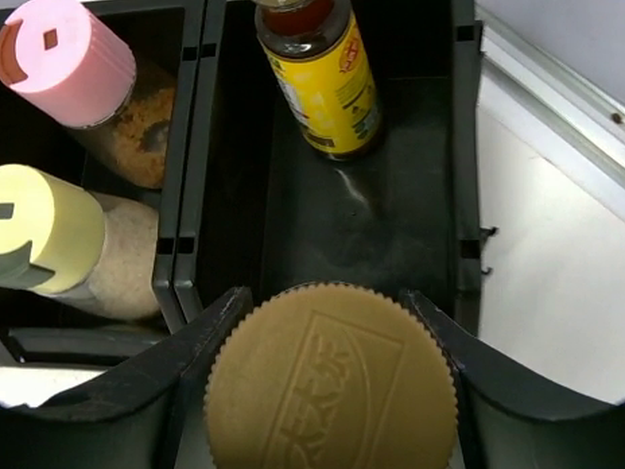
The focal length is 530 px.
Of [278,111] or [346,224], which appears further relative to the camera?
[278,111]

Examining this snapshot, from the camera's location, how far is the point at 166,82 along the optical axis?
0.276 meters

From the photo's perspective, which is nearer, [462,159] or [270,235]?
[462,159]

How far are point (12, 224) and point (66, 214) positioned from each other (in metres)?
0.019

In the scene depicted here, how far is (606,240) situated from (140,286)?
0.755ft

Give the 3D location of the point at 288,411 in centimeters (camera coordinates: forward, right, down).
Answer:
(6.5, -0.3, 2.2)

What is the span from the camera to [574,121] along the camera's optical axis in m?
0.283

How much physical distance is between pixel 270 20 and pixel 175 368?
137 millimetres

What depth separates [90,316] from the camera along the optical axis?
0.925 feet

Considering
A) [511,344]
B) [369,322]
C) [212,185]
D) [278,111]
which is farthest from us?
[278,111]

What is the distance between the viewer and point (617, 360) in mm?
244

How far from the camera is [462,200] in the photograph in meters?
0.196

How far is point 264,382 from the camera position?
2.60 inches

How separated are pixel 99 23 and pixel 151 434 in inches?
8.08

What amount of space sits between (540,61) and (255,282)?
0.211 meters

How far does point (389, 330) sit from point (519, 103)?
0.264m

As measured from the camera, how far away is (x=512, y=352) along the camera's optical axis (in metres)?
0.256

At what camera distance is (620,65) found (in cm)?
27.8

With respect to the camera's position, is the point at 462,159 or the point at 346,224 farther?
the point at 346,224

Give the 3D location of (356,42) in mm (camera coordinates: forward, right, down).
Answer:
(206, 17, -75)

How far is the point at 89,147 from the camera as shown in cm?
26.6

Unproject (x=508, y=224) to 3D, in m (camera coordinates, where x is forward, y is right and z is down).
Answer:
(0.271, 0.101, -0.005)

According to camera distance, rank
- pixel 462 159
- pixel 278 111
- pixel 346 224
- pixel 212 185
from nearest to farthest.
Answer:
pixel 462 159 → pixel 212 185 → pixel 346 224 → pixel 278 111
